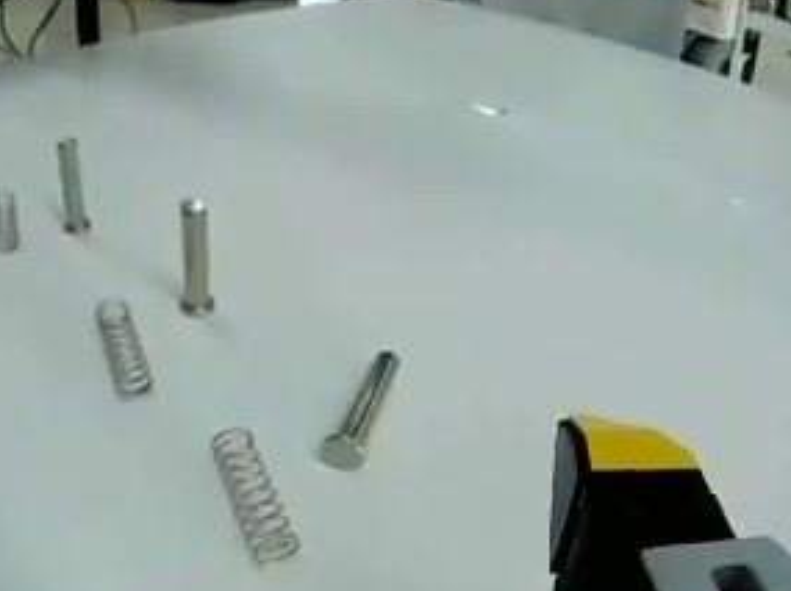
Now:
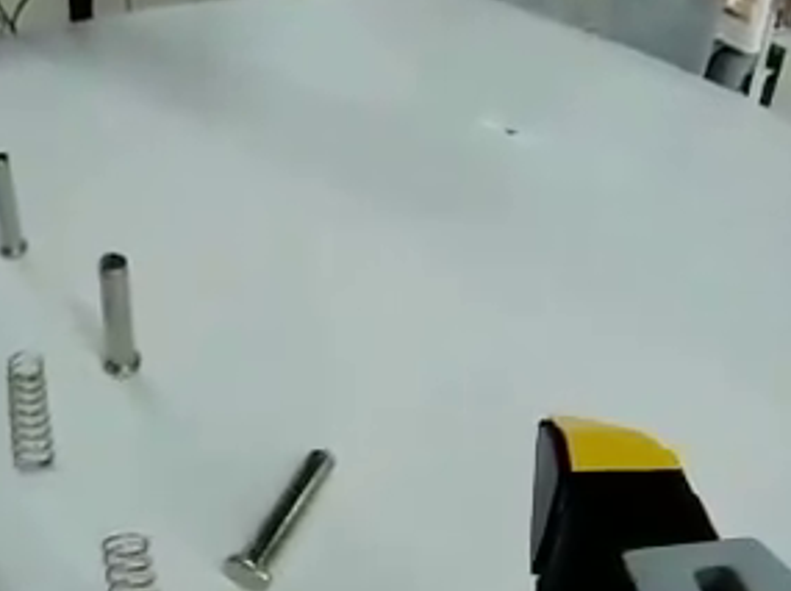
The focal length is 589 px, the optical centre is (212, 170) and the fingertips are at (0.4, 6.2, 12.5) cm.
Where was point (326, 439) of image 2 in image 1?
[387, 344]
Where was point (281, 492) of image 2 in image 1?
[359, 386]
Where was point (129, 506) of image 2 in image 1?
[226, 414]
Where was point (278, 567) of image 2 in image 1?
[370, 445]
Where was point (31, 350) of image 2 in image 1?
[116, 298]
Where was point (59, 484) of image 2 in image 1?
[160, 404]
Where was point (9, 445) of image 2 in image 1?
[109, 377]
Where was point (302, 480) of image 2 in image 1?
[376, 375]
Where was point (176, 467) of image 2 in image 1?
[262, 379]
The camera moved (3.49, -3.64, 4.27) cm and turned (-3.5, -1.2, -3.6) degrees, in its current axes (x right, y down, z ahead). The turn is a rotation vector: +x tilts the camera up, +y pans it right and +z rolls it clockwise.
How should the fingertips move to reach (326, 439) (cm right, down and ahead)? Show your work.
Same point in image 1: (387, 344)
Lens distortion: too large to triangulate
Depth ≈ 21.6 cm
Right of the camera ≈ 4.6 cm
Down from the camera ≈ 10.8 cm
Offset = (right, down, depth) − fingertips = (4.6, 10.8, 21.6) − (0.4, 6.2, 12.5) = (4.2, 4.6, 9.1) cm
If I closed now, would that point be between the fingertips? no
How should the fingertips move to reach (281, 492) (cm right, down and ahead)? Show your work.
Same point in image 1: (359, 386)
Lens distortion: too large to triangulate
Depth ≈ 19.4 cm
Right of the camera ≈ 2.6 cm
Down from the camera ≈ 12.0 cm
Offset = (right, down, depth) − fingertips = (2.6, 12.0, 19.4) − (0.4, 6.2, 12.5) = (2.2, 5.8, 6.9) cm
If I closed now, would that point be between the fingertips? no
